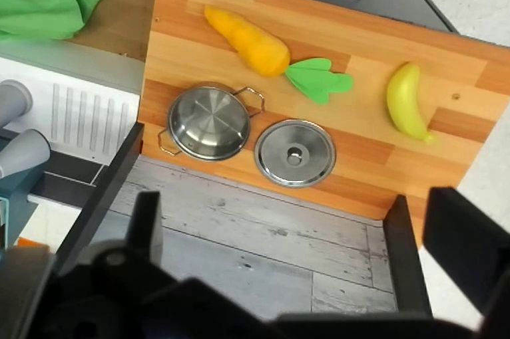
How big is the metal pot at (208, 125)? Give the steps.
Actual size ≈ 9.9 cm
Edge pixels: (167, 116), (249, 126)
Size in the image = √((249 - 167)² + (126 - 116)²) = 83 px
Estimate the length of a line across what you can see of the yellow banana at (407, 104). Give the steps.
Actual size ≈ 7.9 cm
Edge pixels: (399, 68), (414, 137)
Size in the image = √((414 - 399)² + (137 - 68)²) = 71 px
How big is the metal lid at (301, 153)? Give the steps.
Actual size ≈ 9.6 cm
Edge pixels: (255, 153), (335, 153)
Size in the image = 335 - 255 = 80 px
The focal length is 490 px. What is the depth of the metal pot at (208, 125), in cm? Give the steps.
Depth = focal length · actual size / size in the image = 490 · 9.9 / 83 = 58.4 cm
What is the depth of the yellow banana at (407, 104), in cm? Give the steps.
Depth = focal length · actual size / size in the image = 490 · 7.9 / 71 = 54.5 cm
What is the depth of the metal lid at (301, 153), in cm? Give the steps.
Depth = focal length · actual size / size in the image = 490 · 9.6 / 80 = 58.8 cm
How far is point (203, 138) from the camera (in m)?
0.604
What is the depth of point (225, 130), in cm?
59.8
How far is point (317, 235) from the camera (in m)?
0.578
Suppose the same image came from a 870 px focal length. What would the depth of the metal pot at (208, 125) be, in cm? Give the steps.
Depth = focal length · actual size / size in the image = 870 · 9.9 / 83 = 103.8 cm
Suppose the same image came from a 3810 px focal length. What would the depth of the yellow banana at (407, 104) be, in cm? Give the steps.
Depth = focal length · actual size / size in the image = 3810 · 7.9 / 71 = 423.9 cm
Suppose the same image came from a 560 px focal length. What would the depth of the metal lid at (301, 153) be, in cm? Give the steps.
Depth = focal length · actual size / size in the image = 560 · 9.6 / 80 = 67.2 cm
